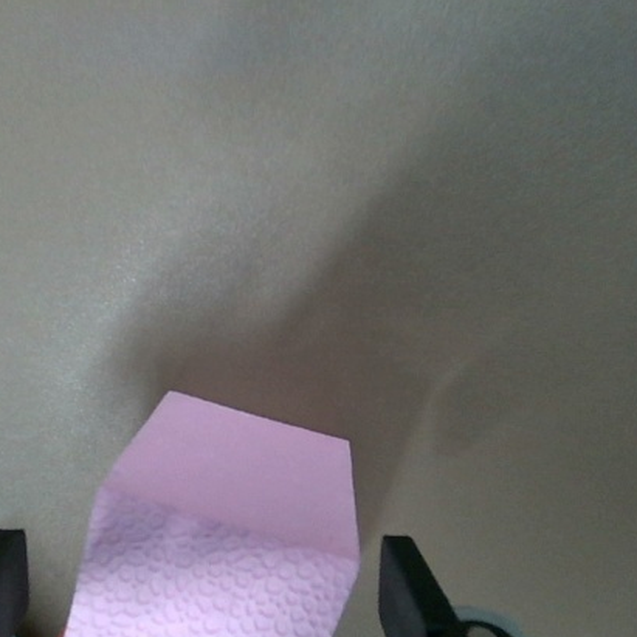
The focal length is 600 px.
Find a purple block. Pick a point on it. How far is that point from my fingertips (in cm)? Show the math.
Where the fingertips would meet: pixel (204, 565), depth ≈ 16.4 cm
Purple block: pixel (217, 572), depth ≈ 13.3 cm
Forward = object depth − fingertip depth = 13.3 − 16.4 = -3.1 cm
Right of the fingertips ≈ 0.5 cm
Down from the fingertips ≈ -1.0 cm
Distance = √(forward² + right² + down²) = √((-3.1)² + 0.5² + (-1.0)²) = 3.3 cm
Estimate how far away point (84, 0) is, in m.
0.166
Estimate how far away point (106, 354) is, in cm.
19.1
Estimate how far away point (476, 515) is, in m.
0.191
